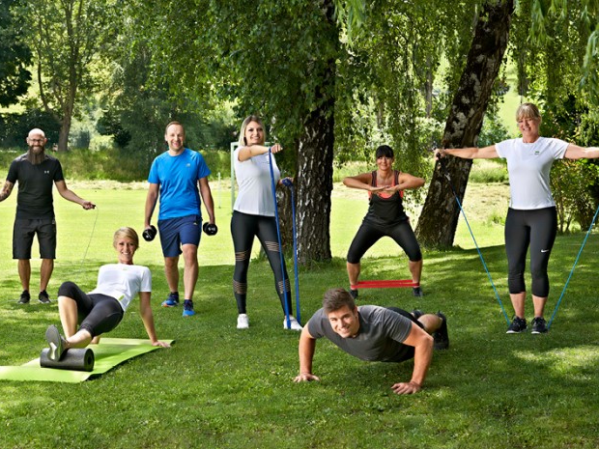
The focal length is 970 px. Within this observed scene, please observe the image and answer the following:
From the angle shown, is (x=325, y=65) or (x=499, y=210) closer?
(x=325, y=65)

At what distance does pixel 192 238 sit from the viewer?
9.05 metres

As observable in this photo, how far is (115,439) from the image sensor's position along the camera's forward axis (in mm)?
5216

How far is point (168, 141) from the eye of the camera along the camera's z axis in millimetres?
9092

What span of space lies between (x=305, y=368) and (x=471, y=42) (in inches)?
353

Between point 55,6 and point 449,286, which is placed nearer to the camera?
point 449,286

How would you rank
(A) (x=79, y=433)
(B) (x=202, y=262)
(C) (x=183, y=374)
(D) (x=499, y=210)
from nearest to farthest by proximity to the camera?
(A) (x=79, y=433) < (C) (x=183, y=374) < (B) (x=202, y=262) < (D) (x=499, y=210)

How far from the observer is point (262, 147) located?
7.99 m

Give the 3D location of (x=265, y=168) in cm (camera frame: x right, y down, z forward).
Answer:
(-30, -48, 836)

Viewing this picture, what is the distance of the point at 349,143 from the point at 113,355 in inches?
358

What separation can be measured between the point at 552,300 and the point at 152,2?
8.49m

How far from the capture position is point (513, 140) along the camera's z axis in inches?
300

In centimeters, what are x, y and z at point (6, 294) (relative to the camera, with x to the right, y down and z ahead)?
(-354, 85, 1173)

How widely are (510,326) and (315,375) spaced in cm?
207

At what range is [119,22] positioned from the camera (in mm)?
16156

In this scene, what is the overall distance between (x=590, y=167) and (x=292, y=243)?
596 centimetres

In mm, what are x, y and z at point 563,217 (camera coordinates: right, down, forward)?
(4875, -125, 17882)

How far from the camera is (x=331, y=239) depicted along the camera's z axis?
22075 mm

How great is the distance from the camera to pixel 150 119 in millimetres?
50227

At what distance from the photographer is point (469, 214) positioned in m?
25.9

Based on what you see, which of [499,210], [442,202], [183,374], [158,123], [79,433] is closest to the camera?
[79,433]

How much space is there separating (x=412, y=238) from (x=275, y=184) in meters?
1.73

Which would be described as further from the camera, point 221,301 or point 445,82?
point 445,82
